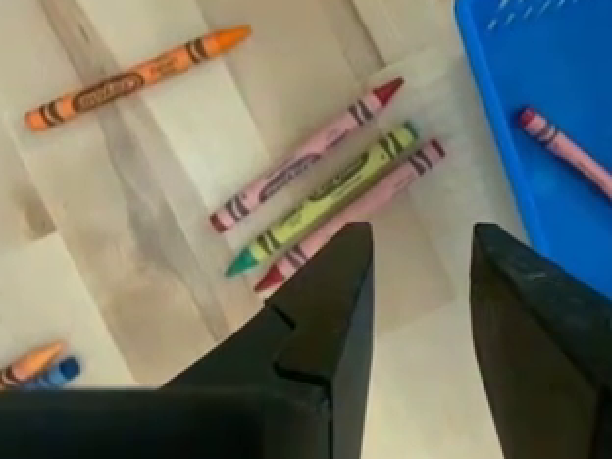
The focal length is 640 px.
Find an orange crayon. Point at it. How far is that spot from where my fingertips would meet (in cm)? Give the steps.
Where the fingertips would meet: pixel (434, 259), depth ≈ 10.9 cm
Orange crayon: pixel (173, 63), depth ≈ 24.3 cm
Ahead = object depth - fingertip depth = 24.3 - 10.9 = 13.4 cm
Right of the fingertips ≈ -8.6 cm
Down from the fingertips ≈ -5.2 cm
Straight-line distance = sqrt(ahead^2 + right^2 + down^2) = sqrt(13.4^2 + (-8.6)^2 + (-5.2)^2) = 16.7 cm
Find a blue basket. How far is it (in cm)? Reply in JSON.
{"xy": [558, 18], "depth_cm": 25.3}
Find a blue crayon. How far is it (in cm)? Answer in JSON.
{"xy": [59, 373], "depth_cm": 24.6}
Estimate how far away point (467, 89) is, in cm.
25.6
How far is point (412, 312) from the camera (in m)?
0.26
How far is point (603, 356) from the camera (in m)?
0.07
